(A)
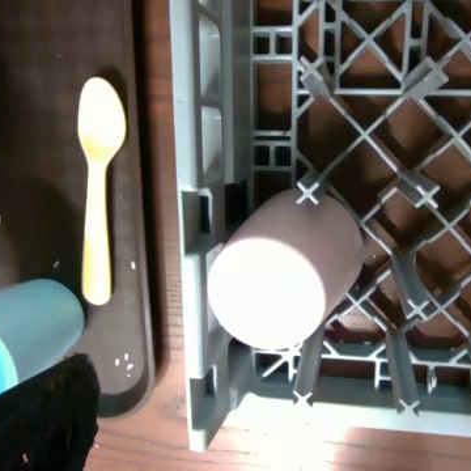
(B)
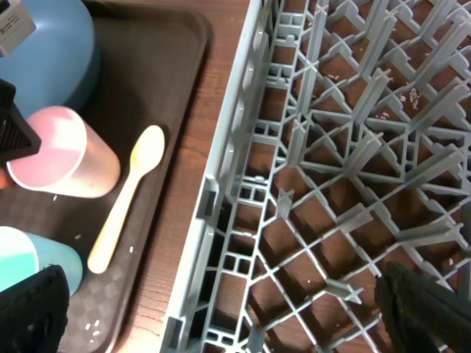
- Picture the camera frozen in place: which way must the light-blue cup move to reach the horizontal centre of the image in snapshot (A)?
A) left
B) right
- B
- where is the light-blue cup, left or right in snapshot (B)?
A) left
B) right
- A
